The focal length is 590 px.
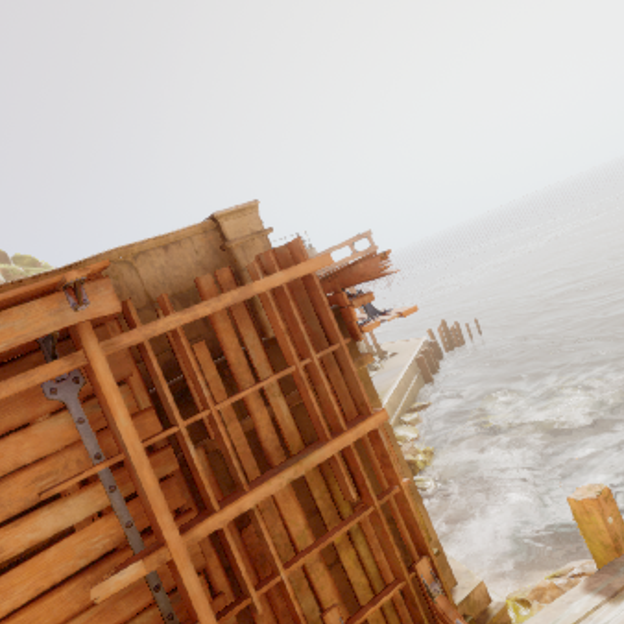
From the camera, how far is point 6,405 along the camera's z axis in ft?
16.0

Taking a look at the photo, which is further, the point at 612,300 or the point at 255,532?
the point at 612,300

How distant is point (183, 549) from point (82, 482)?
107cm

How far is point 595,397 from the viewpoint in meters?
20.6

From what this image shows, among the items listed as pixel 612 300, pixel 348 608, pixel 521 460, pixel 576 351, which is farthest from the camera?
pixel 612 300

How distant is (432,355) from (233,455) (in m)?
27.1

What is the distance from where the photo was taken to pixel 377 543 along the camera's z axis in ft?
21.9

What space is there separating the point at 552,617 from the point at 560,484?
32.4 ft

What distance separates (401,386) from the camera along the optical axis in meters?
25.8

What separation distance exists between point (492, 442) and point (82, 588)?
1691 centimetres

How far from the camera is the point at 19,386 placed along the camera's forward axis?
4752mm

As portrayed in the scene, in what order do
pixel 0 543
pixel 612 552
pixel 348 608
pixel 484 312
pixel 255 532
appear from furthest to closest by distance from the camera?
pixel 484 312 > pixel 612 552 > pixel 348 608 > pixel 255 532 > pixel 0 543

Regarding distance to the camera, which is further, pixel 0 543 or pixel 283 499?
pixel 283 499

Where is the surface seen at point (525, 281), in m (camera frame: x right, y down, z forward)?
(20.15, -2.89, 57.30)

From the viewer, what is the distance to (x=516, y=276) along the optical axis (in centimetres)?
6405

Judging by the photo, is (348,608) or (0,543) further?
(348,608)

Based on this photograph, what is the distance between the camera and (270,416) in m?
6.25

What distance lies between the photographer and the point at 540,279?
5469cm

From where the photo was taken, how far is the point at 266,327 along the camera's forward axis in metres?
6.54

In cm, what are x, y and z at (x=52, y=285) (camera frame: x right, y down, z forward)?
(-216, -22, 480)

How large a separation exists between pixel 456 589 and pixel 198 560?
340cm

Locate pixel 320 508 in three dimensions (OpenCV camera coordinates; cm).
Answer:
(7, 211, 637)

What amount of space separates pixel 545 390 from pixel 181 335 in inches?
835
